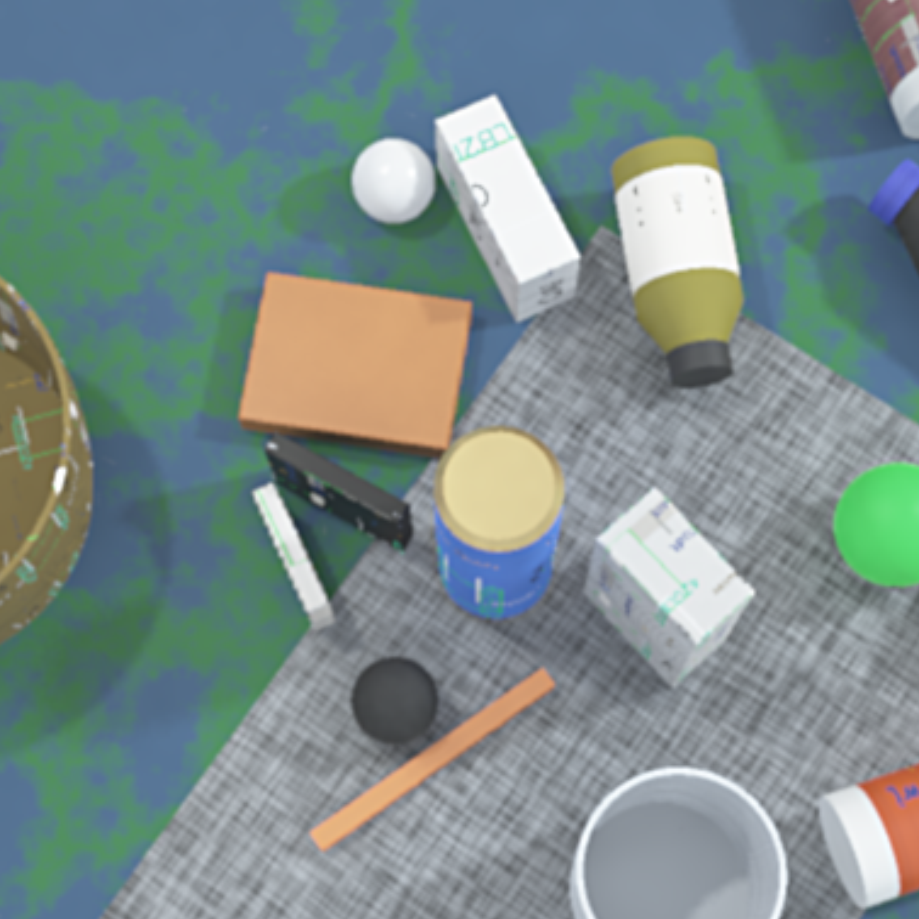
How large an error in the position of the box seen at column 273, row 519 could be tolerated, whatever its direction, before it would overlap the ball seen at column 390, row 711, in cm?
~3.0 cm
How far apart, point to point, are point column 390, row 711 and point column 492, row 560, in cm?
~10.2 cm
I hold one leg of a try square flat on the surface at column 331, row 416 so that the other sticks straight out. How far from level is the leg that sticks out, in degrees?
~89°
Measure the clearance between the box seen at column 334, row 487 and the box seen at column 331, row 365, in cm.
~1.5 cm
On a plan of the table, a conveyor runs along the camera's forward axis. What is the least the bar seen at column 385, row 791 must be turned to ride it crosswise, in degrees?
~35°
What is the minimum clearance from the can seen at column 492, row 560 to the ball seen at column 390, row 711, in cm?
~3.5 cm
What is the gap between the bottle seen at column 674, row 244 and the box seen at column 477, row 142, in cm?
~2.5 cm
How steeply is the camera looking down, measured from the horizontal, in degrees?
~73°
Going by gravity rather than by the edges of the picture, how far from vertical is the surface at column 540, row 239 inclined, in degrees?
~90°
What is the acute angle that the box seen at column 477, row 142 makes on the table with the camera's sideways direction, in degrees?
~65°
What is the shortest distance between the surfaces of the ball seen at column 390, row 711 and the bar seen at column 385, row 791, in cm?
~0.8 cm
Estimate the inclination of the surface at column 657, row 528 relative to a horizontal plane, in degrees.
~0°
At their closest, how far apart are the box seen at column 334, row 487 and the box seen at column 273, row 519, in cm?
~0.8 cm
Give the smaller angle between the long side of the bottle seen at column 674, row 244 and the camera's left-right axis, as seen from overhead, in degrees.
~82°
